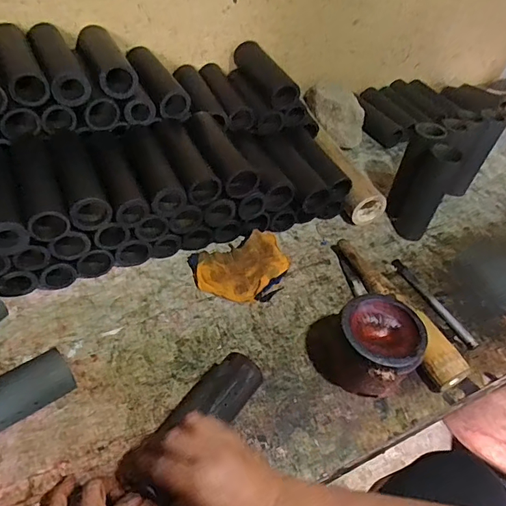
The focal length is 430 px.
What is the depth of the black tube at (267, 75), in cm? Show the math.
Edge pixels: (238, 45), (294, 105)
True span ~ 15.9 cm
Span in pixels = sqrt((294 - 238)**2 + (105 - 45)**2) = 82 px
Depth = focal length * true span / span in pixels = 430 * 15.9 / 82 = 83.4 cm
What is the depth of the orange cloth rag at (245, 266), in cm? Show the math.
Edge pixels: (187, 263), (290, 263)
True span ~ 16.7 cm
Span in pixels = 290 - 187 = 103 px
Depth = focal length * true span / span in pixels = 430 * 16.7 / 103 = 69.7 cm
